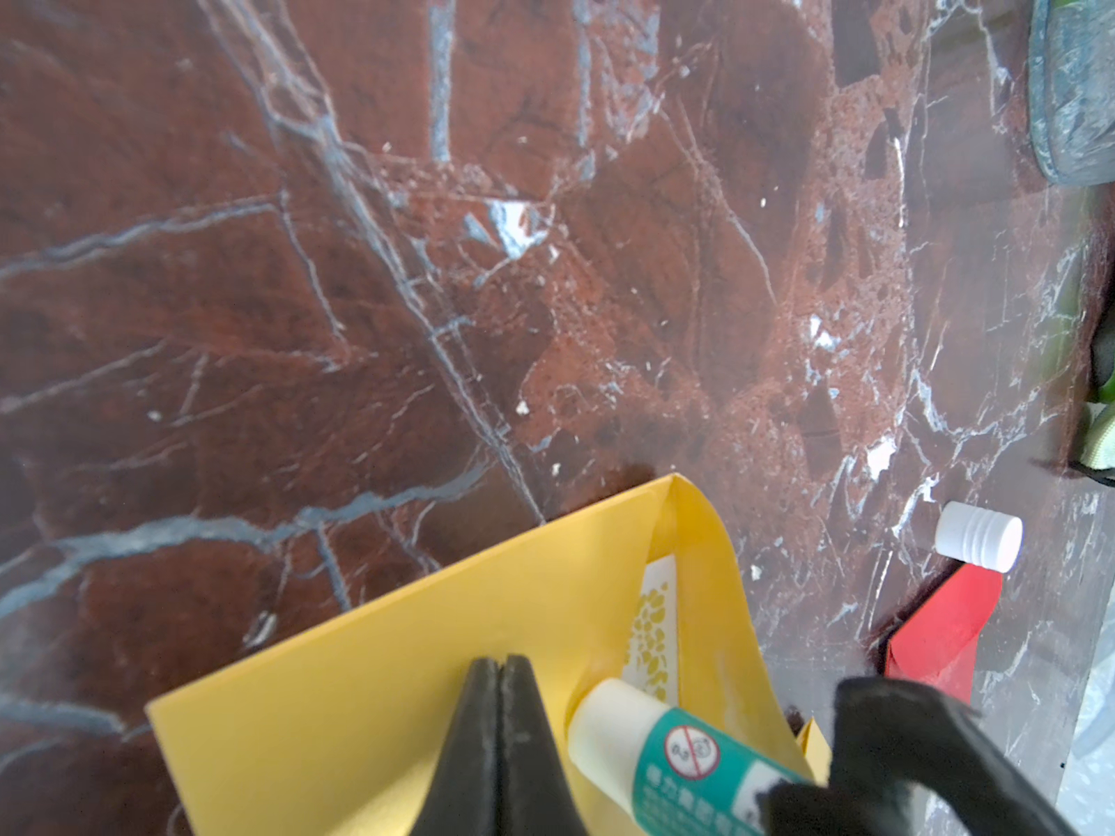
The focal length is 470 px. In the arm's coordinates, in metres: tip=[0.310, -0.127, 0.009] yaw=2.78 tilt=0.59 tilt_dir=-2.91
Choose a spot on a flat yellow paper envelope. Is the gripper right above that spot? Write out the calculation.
Flat yellow paper envelope: at (412, 652)
Where the gripper would land: (488, 667)
Error right in the image ~ -0.017 m
Error up in the image ~ 0.010 m
Image right, in the arm's axes = (cos(yaw), sin(yaw)) = (cos(2.78), sin(2.78)) = (-0.935, 0.354)
Image up, in the arm's axes = (-sin(yaw), cos(yaw)) = (-0.354, -0.935)
Move = error right * image right + error up * image up = -0.017 * (-0.935, 0.354) + 0.010 * (-0.354, -0.935) = (0.012, -0.015) m
Target = tip + move = (0.310, -0.127) + (0.012, -0.015) = (0.322, -0.142) m
Distance to move = sqrt(0.012**2 + (-0.015)**2) = 0.019 m
Lined up (within 0.02 m)? 0.019 < 0.02, so yes
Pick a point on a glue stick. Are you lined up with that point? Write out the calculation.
Glue stick: at (666, 753)
Where the gripper would land: (488, 667)
Error right in the image ~ 0.024 m
Error up in the image ~ -0.008 m
Image right, in the arm's axes = (cos(yaw), sin(yaw)) = (cos(2.78), sin(2.78)) = (-0.935, 0.354)
Image up, in the arm's axes = (-sin(yaw), cos(yaw)) = (-0.354, -0.935)
Move = error right * image right + error up * image up = 0.024 * (-0.935, 0.354) + (-0.008) * (-0.354, -0.935) = (-0.020, 0.016) m
Target = tip + move = (0.310, -0.127) + (-0.020, 0.016) = (0.290, -0.111) m
Distance to move = sqrt((-0.020)**2 + 0.016**2) = 0.026 m
Lined up (within 0.02 m)? 0.026 >= 0.02, so no
